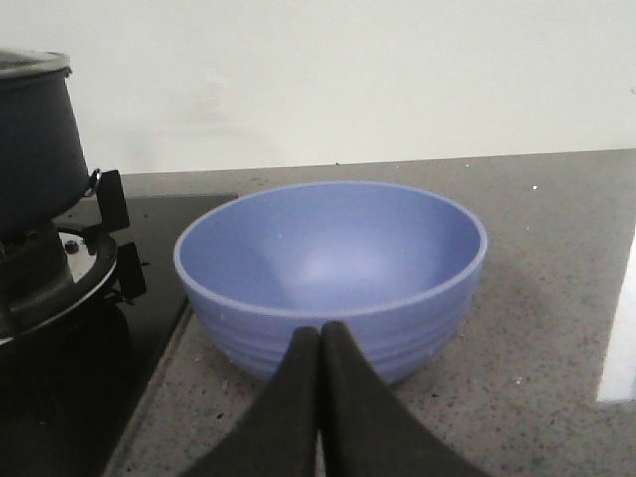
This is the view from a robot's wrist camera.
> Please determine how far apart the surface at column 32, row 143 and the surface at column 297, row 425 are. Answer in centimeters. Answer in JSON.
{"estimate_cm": 26.8}
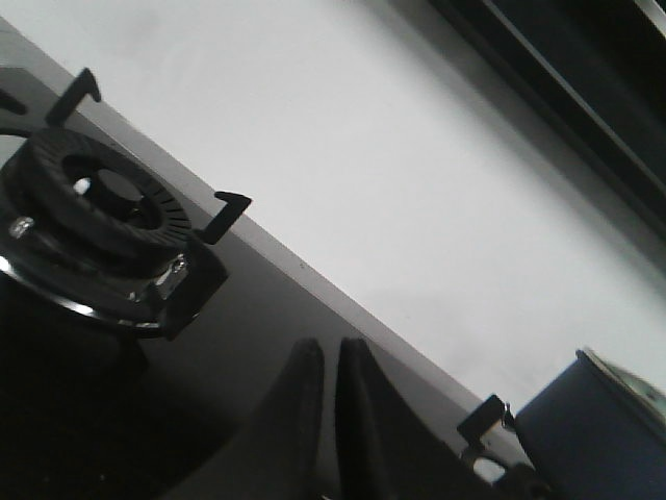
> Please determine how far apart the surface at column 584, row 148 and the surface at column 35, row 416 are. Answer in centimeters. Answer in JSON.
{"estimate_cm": 52.5}
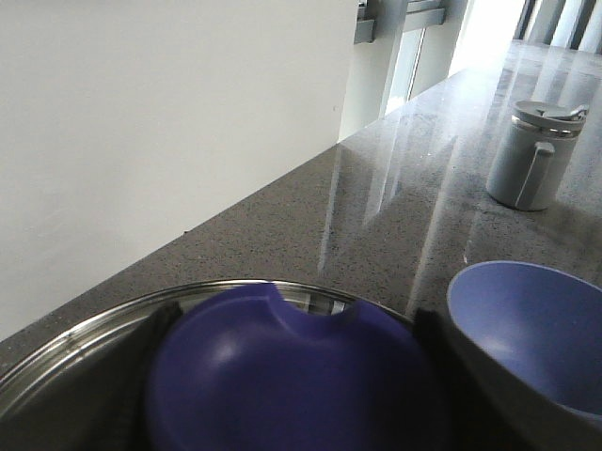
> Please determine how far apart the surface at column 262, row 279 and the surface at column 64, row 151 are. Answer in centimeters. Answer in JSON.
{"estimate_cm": 18.8}
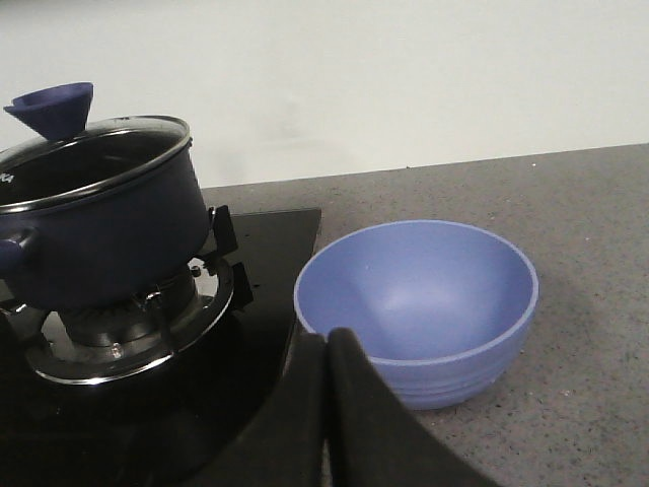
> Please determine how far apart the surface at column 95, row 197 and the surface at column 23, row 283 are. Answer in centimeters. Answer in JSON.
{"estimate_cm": 9.0}
